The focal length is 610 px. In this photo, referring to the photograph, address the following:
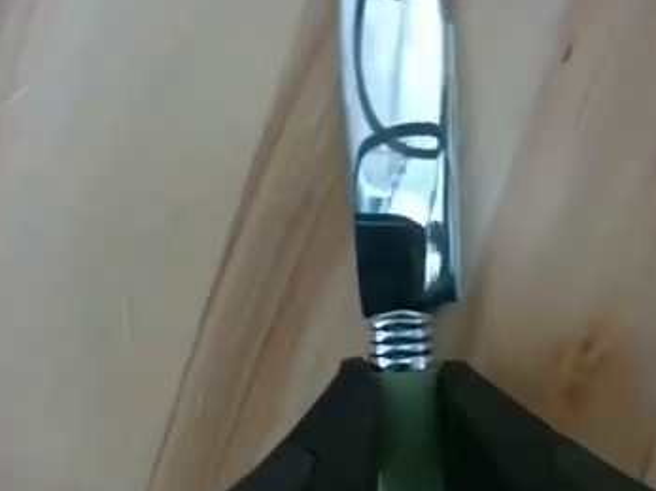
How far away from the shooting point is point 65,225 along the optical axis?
0.346 ft

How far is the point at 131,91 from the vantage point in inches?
4.07

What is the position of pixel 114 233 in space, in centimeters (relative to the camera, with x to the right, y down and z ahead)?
(-3.6, -0.2, 10.4)

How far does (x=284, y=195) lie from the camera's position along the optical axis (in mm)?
101

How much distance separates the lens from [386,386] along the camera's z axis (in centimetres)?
9.5

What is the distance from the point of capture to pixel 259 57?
0.101 meters

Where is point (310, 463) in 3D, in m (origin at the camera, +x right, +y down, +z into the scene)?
(-0.002, 0.024, 0.067)

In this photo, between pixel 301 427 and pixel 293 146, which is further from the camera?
pixel 293 146

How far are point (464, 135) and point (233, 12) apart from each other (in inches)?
1.65

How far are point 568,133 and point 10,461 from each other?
0.361 ft

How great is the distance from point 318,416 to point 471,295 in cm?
3.3

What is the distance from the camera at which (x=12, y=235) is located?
10.7 centimetres

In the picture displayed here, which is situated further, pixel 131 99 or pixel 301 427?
pixel 131 99

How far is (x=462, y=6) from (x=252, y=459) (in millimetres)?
81

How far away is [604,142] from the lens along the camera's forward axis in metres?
0.094

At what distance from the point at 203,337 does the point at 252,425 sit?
1.7 centimetres

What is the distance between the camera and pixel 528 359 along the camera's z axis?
9.7 cm

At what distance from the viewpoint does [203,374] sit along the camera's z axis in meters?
0.103

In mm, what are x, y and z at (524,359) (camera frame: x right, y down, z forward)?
(32, 19, 97)

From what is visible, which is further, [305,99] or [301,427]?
[305,99]

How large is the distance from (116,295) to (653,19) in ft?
0.317
